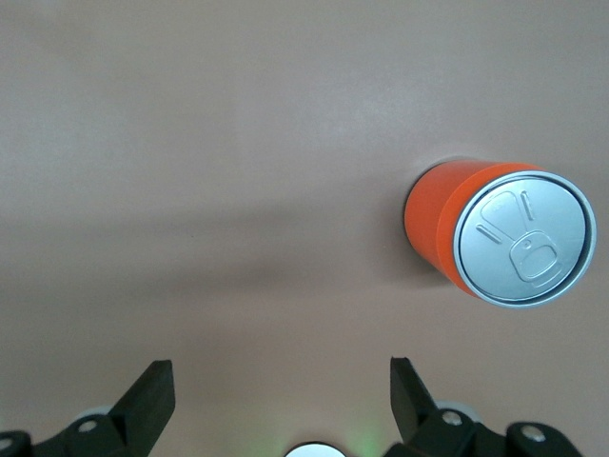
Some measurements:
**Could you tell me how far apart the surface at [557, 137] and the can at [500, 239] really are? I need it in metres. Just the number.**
0.294

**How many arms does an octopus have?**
Eight arms

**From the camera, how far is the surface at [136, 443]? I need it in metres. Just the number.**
0.125

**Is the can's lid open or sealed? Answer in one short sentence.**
The lid is sealed, with its pull tab still in place.

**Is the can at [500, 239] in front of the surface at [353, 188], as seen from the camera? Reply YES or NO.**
YES

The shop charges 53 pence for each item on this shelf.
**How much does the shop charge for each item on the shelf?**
53 pence

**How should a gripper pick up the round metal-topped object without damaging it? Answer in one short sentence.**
Grip it gently around its sides, without squeezing hard or pulling the tab.

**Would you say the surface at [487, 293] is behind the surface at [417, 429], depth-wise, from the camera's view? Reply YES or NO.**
YES

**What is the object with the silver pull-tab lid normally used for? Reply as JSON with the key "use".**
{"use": "holding food or drink"}

